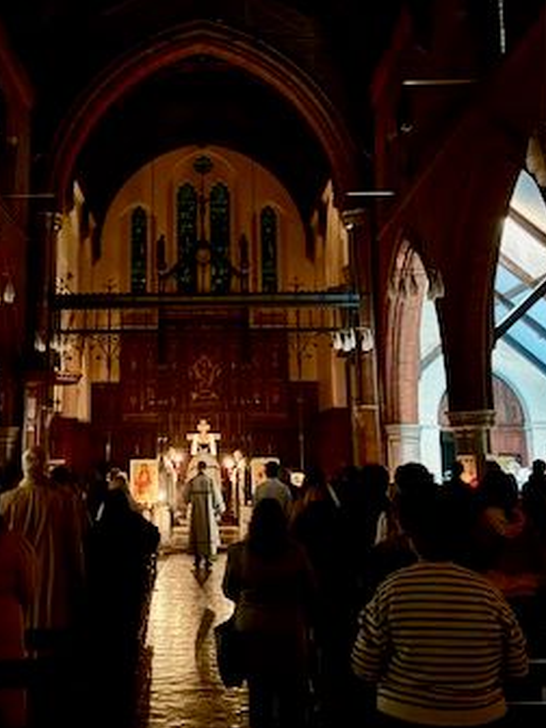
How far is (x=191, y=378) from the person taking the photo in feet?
94.9

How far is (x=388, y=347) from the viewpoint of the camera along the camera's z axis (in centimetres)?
1995

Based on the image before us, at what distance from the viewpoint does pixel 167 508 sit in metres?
22.9

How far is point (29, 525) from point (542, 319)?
15357 mm

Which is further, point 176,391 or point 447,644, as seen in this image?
point 176,391

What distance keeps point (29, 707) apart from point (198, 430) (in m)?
21.4

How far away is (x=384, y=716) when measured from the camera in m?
3.29

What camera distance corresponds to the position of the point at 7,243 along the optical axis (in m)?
18.5

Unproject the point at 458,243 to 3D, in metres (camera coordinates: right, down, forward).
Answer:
(2.69, -1.76, 14.97)

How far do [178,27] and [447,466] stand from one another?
11403 mm

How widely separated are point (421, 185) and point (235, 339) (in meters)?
13.1

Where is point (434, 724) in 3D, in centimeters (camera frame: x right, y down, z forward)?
(47, 105, 316)

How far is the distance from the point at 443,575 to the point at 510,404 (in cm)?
2114

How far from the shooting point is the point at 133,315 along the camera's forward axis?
3045cm

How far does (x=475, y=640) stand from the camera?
3.17 metres

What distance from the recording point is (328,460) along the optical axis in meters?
27.1

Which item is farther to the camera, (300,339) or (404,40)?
(300,339)

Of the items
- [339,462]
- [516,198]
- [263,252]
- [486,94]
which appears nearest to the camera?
[486,94]

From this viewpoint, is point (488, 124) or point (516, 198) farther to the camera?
point (516, 198)

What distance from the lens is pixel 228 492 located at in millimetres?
25933

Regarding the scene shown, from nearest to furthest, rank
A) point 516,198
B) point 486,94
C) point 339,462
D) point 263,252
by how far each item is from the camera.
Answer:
point 486,94 → point 516,198 → point 339,462 → point 263,252

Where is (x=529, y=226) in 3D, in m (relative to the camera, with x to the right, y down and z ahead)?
(4.18, -2.26, 16.88)

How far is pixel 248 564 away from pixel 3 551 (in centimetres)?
129
